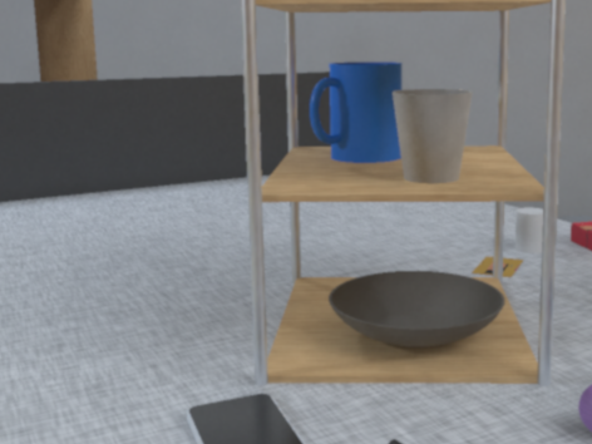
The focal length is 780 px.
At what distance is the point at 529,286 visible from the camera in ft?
3.21

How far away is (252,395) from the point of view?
2.292ft

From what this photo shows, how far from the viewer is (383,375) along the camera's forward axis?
0.73m

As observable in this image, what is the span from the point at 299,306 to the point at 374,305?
0.09 m

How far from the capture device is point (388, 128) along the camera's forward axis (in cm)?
85.1

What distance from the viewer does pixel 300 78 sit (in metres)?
1.78

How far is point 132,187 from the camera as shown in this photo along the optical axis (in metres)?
1.68

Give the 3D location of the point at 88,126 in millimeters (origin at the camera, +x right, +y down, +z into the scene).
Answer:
(-417, -194, 1618)

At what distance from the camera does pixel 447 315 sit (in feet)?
2.83

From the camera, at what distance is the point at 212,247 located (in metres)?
1.21

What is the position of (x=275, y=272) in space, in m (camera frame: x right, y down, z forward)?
(-0.027, 0.068, 1.074)

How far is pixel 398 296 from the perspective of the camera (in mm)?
896

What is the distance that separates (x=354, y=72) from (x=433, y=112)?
0.15 metres

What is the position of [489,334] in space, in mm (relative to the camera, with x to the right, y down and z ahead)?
(203, 118, 815)
